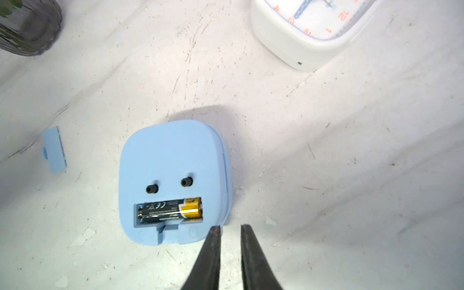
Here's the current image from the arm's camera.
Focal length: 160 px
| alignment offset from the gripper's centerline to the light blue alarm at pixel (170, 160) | left 47 millimetres, then up 17 millimetres |
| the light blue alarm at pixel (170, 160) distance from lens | 129 millimetres |
